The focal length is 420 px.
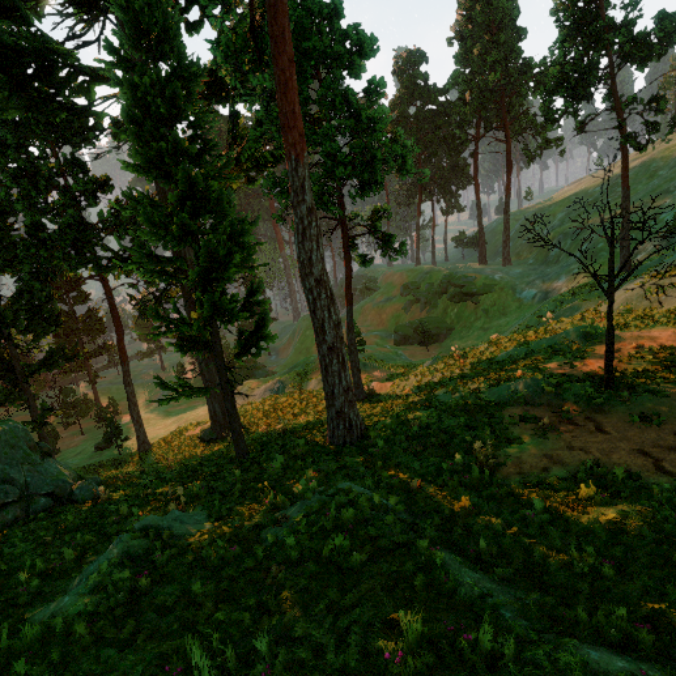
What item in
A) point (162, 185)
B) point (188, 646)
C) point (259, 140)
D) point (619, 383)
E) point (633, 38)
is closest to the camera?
point (188, 646)

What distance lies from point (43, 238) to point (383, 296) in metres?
45.7

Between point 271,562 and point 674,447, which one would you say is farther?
point 674,447

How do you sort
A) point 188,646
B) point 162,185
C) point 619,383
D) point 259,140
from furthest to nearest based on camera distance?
point 259,140 > point 162,185 > point 619,383 > point 188,646

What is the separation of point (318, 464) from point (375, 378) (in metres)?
20.9

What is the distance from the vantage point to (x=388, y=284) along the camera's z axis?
214ft

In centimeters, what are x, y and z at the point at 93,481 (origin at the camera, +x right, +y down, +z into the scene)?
(-1036, 610, 1763)

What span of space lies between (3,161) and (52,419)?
42.4 m

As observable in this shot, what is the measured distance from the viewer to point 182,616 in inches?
229

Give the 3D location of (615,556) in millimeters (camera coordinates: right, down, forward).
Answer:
(4098, 3233, 6246)

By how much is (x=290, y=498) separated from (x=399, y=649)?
22.4 feet

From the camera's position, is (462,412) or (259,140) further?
(259,140)

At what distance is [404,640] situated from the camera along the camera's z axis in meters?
4.10

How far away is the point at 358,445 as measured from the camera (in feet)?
44.2

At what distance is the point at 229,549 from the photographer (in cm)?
736

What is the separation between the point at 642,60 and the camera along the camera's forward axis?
1024 inches

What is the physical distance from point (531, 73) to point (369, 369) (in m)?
39.8

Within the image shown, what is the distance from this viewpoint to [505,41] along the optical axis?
46984mm

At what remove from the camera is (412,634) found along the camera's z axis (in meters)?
4.09

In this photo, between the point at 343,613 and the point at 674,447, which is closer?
the point at 343,613

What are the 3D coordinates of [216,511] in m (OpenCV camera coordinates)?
(-3.00, 4.29, 10.29)

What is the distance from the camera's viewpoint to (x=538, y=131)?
49511 mm

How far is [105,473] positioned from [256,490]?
22.4m
